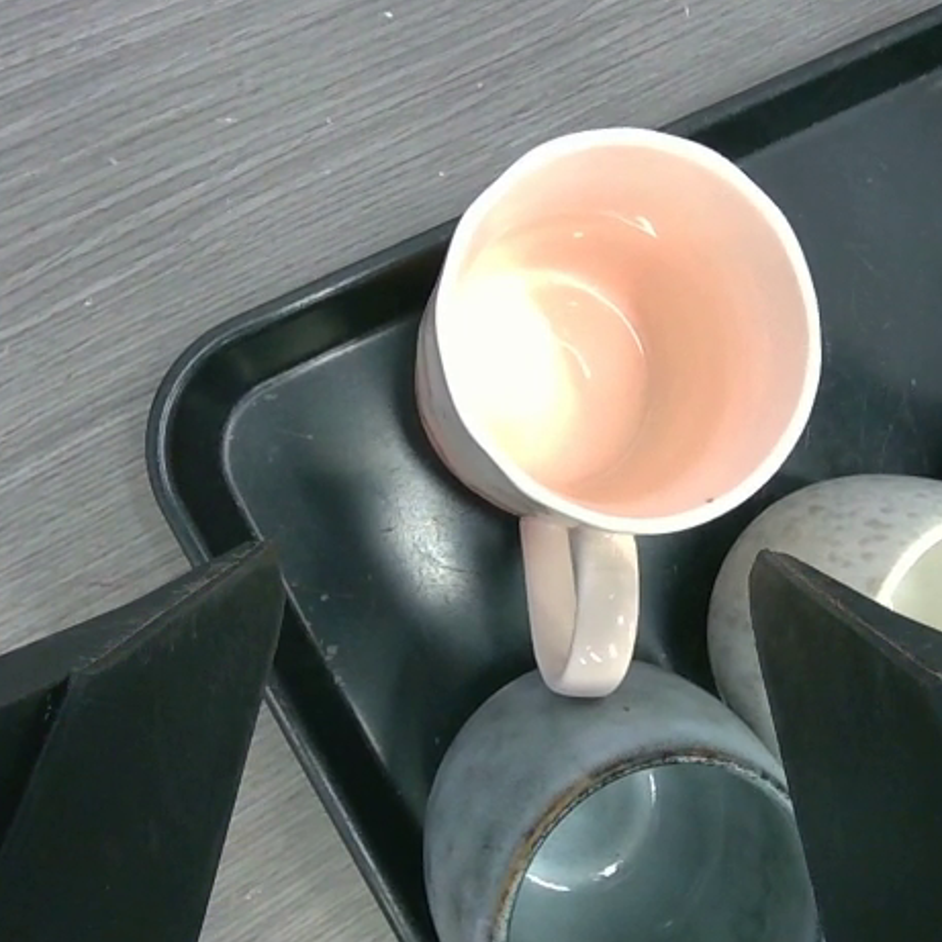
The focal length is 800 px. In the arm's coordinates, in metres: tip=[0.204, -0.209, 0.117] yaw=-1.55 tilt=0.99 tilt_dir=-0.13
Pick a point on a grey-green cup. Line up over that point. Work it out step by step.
Grey-green cup: pixel (618, 826)
Spot straight below the gripper: (443, 553)
Error right in the picture ≈ 0.054 m
Error up in the picture ≈ -0.082 m
Picture right, in the arm's axes = (cos(yaw), sin(yaw)) = (cos(-1.55), sin(-1.55)) = (0.021, -1.000)
Picture up, in the arm's axes = (-sin(yaw), cos(yaw)) = (1.000, 0.021)
Move = error right × picture right + error up × picture up = 0.054 × (0.021, -1.000) + (-0.082) × (1.000, 0.021) = (-0.081, -0.056) m
Target = tip + move = (0.204, -0.209) + (-0.081, -0.056) = (0.123, -0.265) m
Length of the move = √((-0.081)² + (-0.056)²) = 0.098 m
Lined up before the move (within 0.02 m)? 0.098 ≥ 0.02, so no
